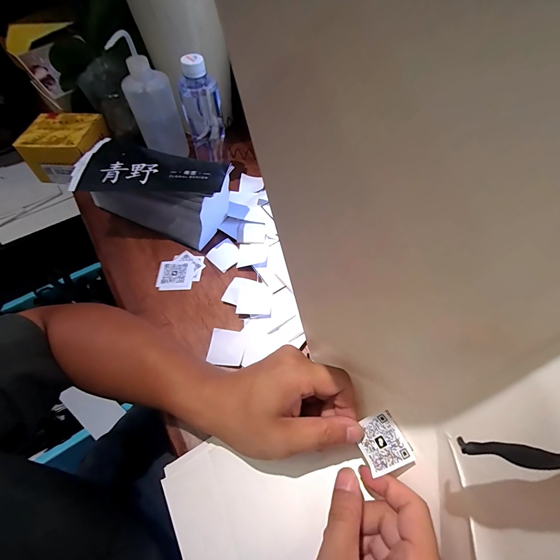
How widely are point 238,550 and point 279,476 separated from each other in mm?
61

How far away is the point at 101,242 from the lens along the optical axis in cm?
47.7

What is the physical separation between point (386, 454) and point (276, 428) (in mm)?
89

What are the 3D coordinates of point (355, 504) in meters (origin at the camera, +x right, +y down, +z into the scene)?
(0.054, 0.160, 0.218)

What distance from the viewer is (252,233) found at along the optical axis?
476 mm

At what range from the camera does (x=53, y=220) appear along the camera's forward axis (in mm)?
836

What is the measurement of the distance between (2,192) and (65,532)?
0.977 m

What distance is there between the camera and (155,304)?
0.415 m

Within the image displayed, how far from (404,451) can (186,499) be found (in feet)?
0.642

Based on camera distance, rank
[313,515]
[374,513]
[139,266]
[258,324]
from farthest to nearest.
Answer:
1. [139,266]
2. [258,324]
3. [313,515]
4. [374,513]

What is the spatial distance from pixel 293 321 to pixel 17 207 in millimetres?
907

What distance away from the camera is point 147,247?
47.2 cm

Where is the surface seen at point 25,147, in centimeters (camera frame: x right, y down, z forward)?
(-42.1, -21.9, 50.5)

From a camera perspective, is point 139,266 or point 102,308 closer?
point 102,308

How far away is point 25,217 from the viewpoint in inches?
33.10

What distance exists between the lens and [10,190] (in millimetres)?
879

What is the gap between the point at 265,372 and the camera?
24.6 centimetres

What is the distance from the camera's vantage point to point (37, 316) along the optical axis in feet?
1.133

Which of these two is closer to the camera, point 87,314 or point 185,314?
point 87,314

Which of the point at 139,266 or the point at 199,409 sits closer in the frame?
the point at 199,409

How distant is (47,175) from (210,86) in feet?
1.104

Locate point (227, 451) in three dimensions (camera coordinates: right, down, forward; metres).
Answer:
(-0.050, 0.162, 0.288)

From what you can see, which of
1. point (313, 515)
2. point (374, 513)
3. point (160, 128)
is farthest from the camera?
point (160, 128)
